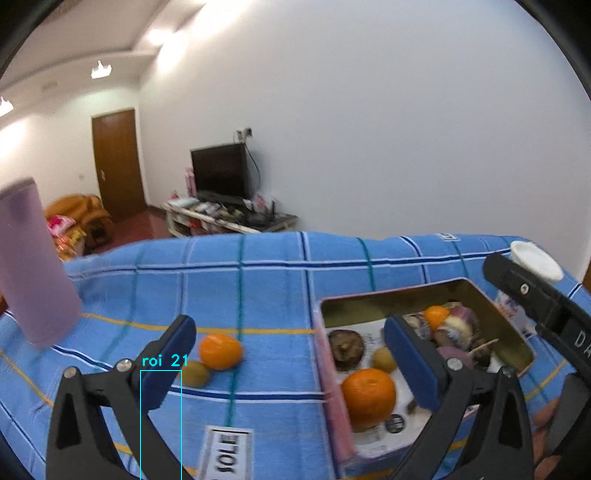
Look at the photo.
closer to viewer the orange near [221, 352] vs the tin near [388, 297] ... the orange
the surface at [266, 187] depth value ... 1.677 metres
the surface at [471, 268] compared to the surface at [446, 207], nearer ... the surface at [471, 268]
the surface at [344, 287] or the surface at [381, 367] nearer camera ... the surface at [381, 367]
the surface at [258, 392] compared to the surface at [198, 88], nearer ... the surface at [258, 392]
